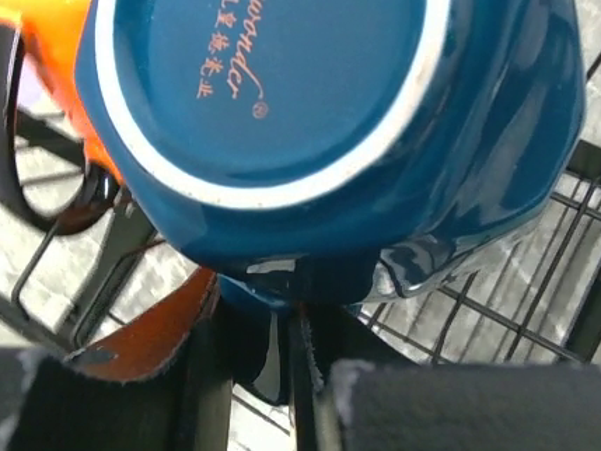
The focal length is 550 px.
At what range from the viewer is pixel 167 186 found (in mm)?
80

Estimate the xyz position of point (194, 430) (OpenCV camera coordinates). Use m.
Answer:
(-0.015, 0.028, 0.076)

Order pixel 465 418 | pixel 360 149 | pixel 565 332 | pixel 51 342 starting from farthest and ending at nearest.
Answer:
pixel 565 332
pixel 51 342
pixel 360 149
pixel 465 418

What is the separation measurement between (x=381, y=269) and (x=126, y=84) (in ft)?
0.167

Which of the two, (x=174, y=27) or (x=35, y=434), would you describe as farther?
(x=174, y=27)

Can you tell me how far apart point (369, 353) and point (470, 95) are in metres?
0.040

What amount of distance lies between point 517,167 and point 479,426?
7.3cm

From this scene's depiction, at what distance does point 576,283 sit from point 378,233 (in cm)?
34.1

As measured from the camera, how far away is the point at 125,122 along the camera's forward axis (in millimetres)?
83

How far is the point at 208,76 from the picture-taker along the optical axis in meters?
0.083

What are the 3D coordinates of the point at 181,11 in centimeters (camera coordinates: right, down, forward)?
(-1.9, -3.4, 8.5)

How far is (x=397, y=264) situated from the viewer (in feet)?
0.302

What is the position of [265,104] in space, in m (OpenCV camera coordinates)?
(-0.005, -0.018, 0.081)

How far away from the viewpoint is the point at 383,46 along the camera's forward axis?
0.077 meters

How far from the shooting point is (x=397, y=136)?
74mm

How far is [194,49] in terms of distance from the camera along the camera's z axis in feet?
0.277

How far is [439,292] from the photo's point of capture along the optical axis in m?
0.379

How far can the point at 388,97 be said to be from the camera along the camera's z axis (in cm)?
7.6

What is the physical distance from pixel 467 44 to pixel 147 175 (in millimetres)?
50

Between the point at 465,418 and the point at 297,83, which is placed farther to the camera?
the point at 297,83

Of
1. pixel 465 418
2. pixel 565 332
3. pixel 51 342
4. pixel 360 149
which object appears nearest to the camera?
pixel 465 418

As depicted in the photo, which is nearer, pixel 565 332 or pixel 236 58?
pixel 236 58

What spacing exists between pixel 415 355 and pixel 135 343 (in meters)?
0.313
